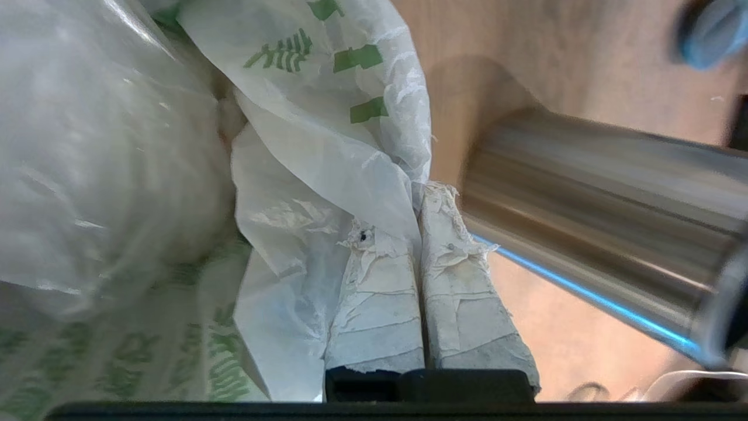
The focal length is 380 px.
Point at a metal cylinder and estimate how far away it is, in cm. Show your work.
Pixel: (606, 203)
Edges: (580, 296), (666, 138)
Size in pixels = √((666 − 580)² + (296 − 138)²) = 180 px
True size ≈ 19.7 cm
Distance = focal length × true size / size in pixels = 380 × 19.7 / 180 = 41.6 cm
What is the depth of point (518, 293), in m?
0.685
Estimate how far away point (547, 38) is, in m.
0.513
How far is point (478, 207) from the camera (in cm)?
54.3
